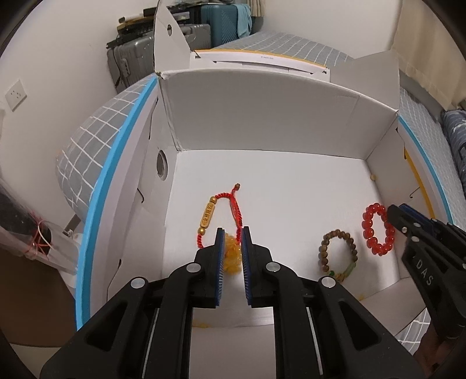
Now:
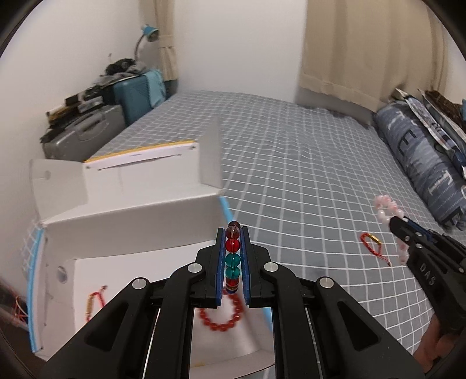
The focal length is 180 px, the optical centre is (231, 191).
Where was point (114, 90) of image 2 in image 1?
[201, 11]
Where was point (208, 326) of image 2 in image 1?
[369, 248]
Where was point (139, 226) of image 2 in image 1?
[326, 112]
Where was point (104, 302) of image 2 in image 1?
[239, 212]
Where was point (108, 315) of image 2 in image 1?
on the gripper
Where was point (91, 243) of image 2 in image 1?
[237, 120]
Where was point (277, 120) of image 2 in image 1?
hidden
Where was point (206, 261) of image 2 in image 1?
on the gripper
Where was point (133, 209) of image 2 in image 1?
[336, 88]
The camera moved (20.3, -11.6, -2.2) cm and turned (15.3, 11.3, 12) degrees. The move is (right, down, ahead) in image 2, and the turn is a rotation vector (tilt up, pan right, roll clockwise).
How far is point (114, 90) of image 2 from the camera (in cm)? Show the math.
Same point in image 1: (201, 11)
Lens distortion: too large to triangulate
Estimated depth ≈ 70.3 cm
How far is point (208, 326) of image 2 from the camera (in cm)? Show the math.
Same point in image 1: (369, 248)
Lens distortion: too large to triangulate
Estimated depth ≈ 21.4 cm
